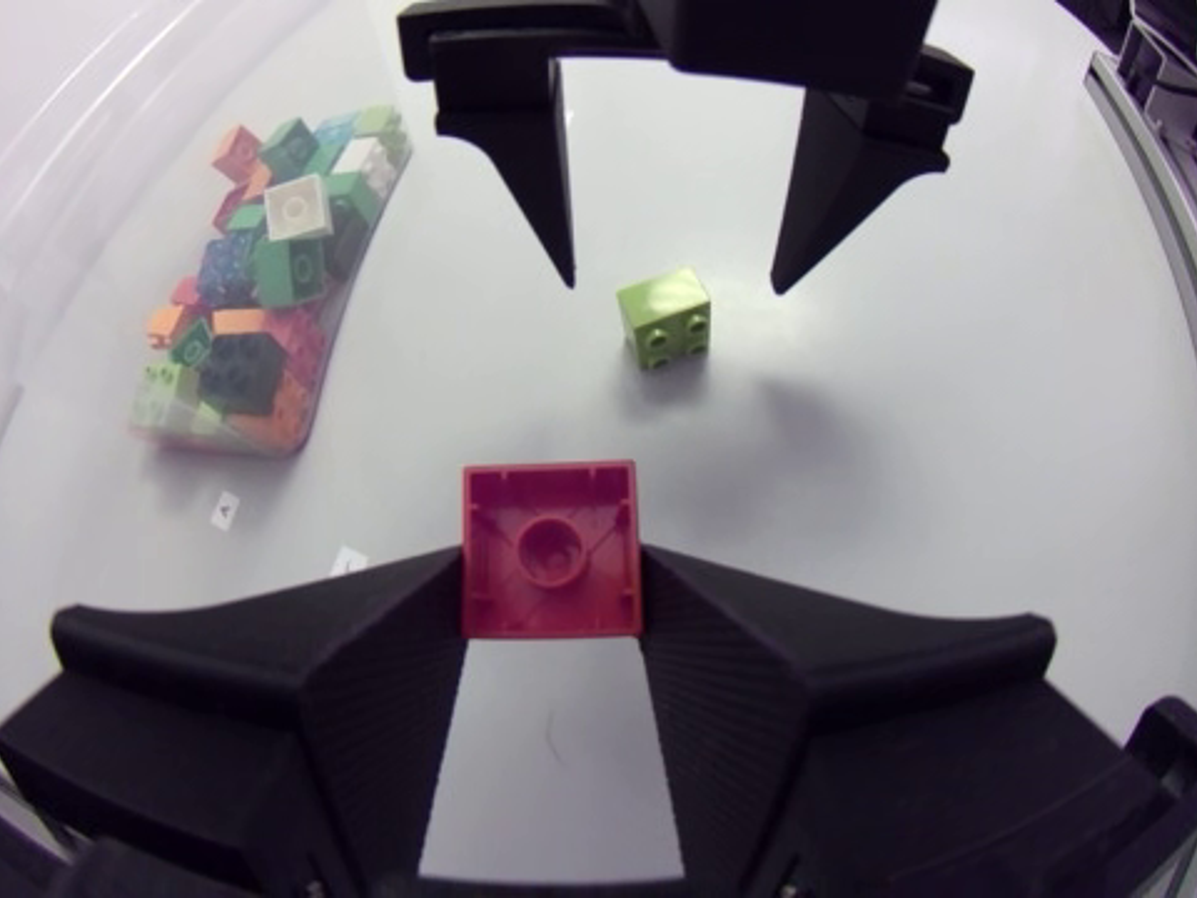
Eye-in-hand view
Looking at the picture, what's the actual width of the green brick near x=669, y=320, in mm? Best guess: 34 millimeters.
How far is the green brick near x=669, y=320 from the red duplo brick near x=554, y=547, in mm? roughly 125 millimeters
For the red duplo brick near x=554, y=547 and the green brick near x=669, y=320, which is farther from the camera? The farther one is the green brick.
